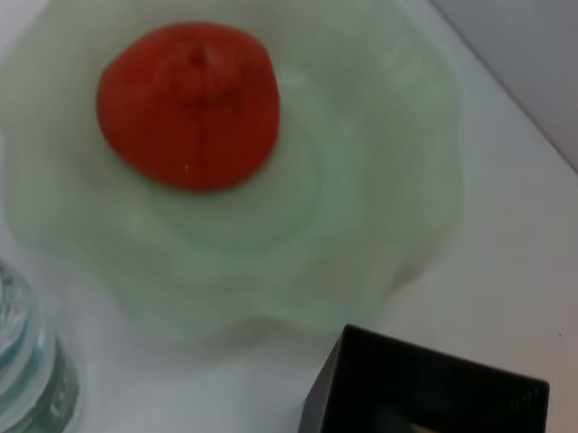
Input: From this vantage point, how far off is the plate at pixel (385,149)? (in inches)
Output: Somewhere near 16 inches.
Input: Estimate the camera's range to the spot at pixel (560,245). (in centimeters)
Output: 40 centimeters from the camera.
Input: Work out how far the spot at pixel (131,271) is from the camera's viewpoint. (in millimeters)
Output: The camera is 368 millimeters from the spot at pixel (131,271).
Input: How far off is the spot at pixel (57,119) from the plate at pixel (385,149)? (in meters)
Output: About 0.17 meters, straight-line.
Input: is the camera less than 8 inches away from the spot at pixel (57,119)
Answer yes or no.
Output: no
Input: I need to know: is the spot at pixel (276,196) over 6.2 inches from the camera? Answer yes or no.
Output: yes
